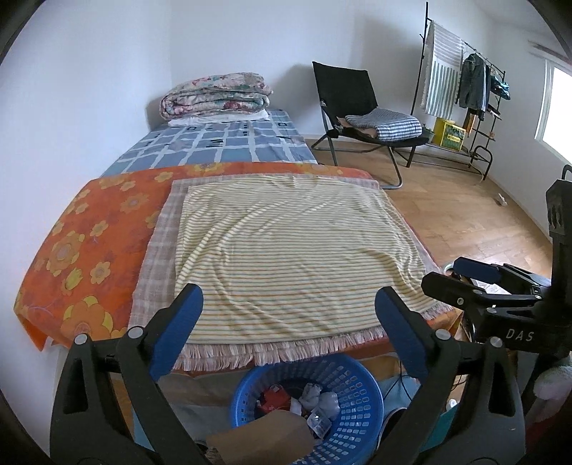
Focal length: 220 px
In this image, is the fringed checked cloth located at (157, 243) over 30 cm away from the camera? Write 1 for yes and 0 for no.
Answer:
1
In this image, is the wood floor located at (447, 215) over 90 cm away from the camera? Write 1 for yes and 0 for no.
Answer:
1
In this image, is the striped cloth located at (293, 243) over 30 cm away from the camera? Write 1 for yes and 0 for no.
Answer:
1
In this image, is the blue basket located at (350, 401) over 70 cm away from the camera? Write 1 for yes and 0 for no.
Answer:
0
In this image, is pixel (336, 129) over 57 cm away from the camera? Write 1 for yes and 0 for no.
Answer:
1
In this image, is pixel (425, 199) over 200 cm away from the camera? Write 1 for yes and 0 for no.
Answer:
0
